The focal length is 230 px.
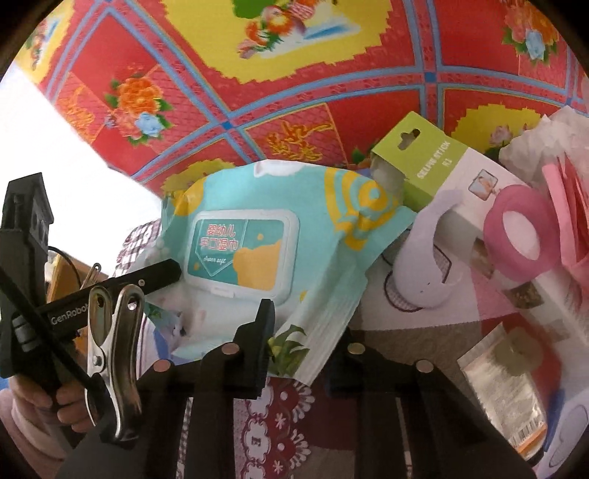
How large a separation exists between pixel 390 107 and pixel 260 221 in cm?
11.7

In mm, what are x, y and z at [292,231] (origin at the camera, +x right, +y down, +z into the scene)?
(-2, -9, 132)

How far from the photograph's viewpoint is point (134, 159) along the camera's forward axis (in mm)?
170

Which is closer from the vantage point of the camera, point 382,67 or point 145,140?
point 382,67

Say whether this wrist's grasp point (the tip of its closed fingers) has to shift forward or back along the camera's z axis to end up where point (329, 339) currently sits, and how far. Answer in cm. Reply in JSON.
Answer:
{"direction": "back", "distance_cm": 4.4}

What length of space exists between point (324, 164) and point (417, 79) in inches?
4.16

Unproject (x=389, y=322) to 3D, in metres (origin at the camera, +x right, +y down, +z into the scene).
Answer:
(0.055, 0.044, 0.120)

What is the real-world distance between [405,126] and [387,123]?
0.069 ft

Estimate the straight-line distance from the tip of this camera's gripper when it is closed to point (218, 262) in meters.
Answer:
0.062

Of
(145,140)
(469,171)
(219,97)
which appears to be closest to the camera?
(469,171)

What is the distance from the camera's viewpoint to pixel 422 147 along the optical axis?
0.112 m

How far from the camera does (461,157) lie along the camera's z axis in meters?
0.101

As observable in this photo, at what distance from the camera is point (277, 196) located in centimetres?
14.2

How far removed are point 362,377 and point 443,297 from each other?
73 mm

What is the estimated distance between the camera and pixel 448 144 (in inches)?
4.22

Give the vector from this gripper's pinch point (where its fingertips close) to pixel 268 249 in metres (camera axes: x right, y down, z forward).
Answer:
(-0.017, -0.035, 0.006)

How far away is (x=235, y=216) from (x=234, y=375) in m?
0.109

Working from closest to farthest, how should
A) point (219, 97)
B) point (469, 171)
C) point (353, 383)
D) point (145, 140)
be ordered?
point (353, 383) < point (469, 171) < point (219, 97) < point (145, 140)

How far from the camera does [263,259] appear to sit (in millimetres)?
135

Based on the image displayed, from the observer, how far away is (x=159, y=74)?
3.83 inches

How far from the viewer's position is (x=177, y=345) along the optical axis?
0.458ft

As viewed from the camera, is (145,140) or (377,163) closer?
(377,163)

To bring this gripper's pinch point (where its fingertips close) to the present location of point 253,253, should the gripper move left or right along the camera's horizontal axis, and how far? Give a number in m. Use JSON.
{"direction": "left", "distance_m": 0.027}

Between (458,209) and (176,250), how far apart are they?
20.0 cm

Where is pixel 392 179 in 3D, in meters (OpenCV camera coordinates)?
(0.060, -0.042, 0.127)

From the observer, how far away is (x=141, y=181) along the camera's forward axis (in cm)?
20.4
